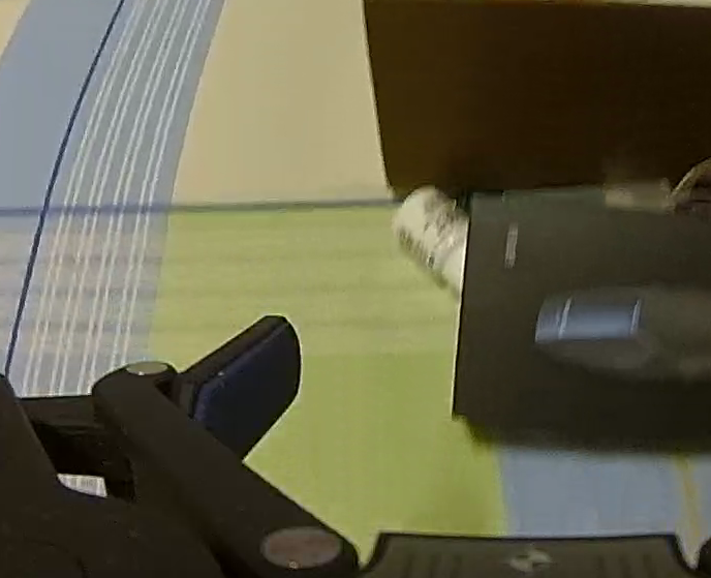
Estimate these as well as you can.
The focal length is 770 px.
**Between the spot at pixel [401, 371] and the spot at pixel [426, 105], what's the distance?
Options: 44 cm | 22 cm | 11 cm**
11 cm

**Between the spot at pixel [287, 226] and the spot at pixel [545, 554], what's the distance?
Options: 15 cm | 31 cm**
31 cm

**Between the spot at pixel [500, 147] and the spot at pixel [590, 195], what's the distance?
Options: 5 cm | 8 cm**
5 cm

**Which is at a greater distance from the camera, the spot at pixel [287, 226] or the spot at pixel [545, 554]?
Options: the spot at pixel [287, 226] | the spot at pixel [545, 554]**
the spot at pixel [287, 226]

